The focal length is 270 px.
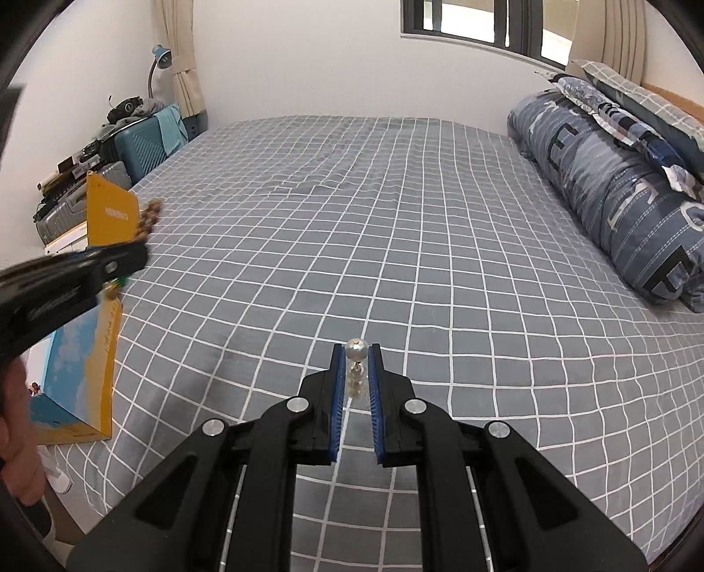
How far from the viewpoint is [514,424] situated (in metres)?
0.213

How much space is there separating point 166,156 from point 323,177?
88.8 cm

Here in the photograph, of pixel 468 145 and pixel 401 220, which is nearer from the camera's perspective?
pixel 401 220

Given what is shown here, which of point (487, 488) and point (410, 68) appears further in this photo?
point (410, 68)

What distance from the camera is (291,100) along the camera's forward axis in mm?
963

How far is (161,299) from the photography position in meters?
0.329

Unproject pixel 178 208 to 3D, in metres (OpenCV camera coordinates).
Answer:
(-0.468, -0.201, 0.567)

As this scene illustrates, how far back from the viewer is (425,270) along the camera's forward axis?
1.254 feet

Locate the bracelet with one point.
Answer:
(150, 216)

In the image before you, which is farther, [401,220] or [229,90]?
[229,90]

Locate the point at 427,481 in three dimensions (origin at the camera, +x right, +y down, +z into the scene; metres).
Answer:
(0.015, 0.043, 0.047)

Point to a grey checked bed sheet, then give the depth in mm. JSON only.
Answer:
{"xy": [396, 220], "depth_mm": 499}

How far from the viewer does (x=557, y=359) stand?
256mm

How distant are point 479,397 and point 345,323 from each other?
0.171 metres

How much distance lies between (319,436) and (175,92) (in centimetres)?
147.6

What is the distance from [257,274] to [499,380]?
1.131 feet

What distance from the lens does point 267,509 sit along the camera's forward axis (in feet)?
0.125

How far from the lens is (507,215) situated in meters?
0.530

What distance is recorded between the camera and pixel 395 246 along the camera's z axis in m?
0.431
